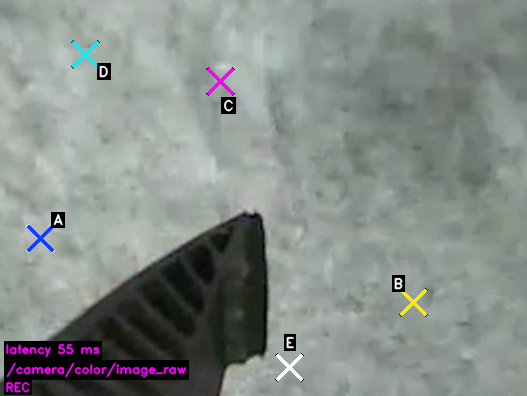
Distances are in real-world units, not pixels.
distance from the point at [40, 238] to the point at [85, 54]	32 millimetres
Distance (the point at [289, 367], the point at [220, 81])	52 millimetres
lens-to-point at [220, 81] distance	148 millimetres
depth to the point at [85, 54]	148 millimetres
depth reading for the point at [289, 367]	164 millimetres
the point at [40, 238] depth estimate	158 millimetres
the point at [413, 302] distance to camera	159 millimetres
